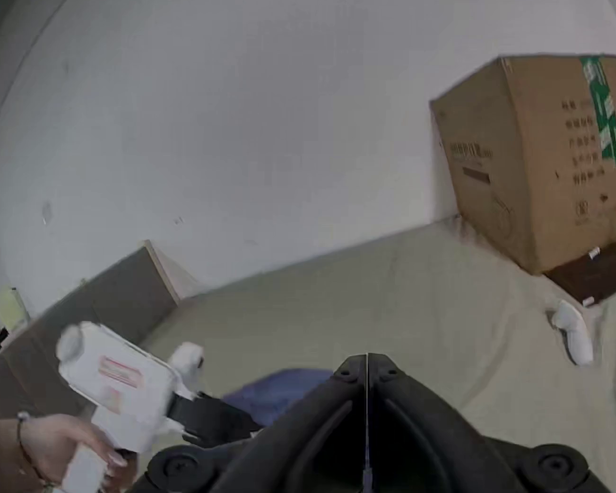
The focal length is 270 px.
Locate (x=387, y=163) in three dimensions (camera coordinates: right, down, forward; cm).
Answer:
(30.7, -33.1, 100.0)

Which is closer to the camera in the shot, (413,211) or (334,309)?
(334,309)

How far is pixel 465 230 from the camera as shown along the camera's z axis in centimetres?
82.3

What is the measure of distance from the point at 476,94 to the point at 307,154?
0.688 meters

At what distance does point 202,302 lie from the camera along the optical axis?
47.20 inches

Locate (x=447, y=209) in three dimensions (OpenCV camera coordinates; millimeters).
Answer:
(579, -159, 1011)

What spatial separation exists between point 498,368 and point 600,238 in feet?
1.507

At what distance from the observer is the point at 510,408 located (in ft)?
0.802

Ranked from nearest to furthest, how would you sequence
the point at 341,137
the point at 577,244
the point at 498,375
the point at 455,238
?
the point at 498,375
the point at 577,244
the point at 455,238
the point at 341,137

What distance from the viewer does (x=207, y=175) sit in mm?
1154

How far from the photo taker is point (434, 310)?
517mm

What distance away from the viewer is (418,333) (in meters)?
0.477

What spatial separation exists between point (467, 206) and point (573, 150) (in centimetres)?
51.5

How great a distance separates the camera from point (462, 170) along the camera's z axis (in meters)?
0.782

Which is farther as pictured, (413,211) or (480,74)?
(413,211)

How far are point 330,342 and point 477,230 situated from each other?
0.620 meters

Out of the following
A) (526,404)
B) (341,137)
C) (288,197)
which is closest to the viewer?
(526,404)

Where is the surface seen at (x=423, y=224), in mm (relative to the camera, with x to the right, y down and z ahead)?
(482, -96, 1052)

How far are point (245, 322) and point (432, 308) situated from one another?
577 millimetres

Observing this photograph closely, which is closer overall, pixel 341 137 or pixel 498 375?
pixel 498 375

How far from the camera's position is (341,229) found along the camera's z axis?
1.127 meters

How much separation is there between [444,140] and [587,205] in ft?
2.034

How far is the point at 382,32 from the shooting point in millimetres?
812
